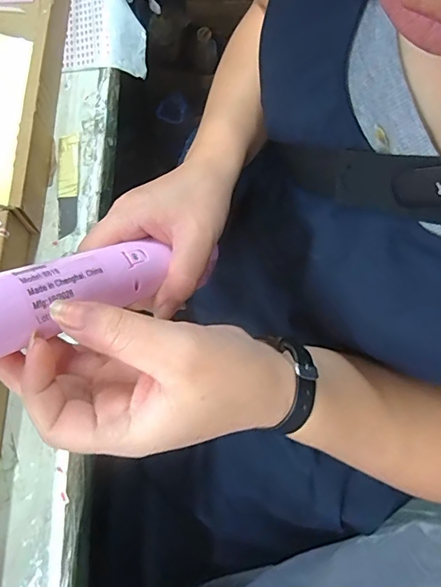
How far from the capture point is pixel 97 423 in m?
0.201

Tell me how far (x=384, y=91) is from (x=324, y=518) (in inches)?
13.64

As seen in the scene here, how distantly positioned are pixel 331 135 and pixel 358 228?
56 mm

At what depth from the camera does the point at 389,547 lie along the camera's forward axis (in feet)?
1.497

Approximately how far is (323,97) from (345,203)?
0.063m

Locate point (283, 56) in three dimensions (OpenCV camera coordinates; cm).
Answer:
(3.9, -14.7, 26.1)

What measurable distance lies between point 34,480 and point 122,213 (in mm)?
212

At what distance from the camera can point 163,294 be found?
0.275m

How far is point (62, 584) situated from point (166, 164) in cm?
91.7

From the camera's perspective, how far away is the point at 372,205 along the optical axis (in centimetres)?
25.1

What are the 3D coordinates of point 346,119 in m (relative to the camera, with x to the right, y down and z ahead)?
(0.071, -0.101, 0.250)

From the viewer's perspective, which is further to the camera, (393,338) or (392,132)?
(393,338)

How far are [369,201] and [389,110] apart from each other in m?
0.049

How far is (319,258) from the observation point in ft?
0.930

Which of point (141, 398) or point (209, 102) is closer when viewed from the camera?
point (141, 398)

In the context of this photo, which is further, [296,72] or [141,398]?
[296,72]

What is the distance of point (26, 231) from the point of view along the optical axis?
1.245 ft

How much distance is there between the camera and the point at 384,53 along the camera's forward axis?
0.219m

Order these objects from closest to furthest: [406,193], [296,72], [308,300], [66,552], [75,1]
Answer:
[406,193]
[296,72]
[308,300]
[66,552]
[75,1]

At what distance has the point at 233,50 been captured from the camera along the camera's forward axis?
36.7 centimetres

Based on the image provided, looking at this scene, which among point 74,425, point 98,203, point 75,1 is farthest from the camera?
point 75,1

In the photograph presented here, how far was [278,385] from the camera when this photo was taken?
0.227 m

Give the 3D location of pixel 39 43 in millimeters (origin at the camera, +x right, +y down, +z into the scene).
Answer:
(-168, -234, 375)
